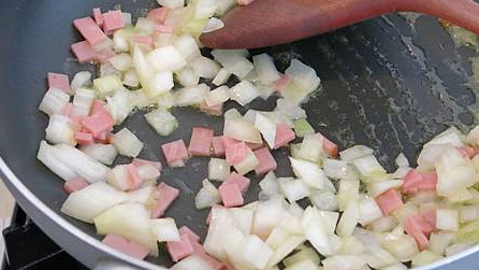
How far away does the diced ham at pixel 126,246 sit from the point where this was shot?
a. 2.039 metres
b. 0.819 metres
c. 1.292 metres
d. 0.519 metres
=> d.
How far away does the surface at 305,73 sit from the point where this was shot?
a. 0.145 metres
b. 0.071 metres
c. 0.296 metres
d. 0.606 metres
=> d.
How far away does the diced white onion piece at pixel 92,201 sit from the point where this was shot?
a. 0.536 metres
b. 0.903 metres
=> a.
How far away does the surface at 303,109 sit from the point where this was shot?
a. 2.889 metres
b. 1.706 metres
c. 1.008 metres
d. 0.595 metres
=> d.
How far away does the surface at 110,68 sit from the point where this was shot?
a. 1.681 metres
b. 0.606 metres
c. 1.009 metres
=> b.
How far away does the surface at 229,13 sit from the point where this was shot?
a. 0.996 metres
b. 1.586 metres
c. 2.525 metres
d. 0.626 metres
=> d.
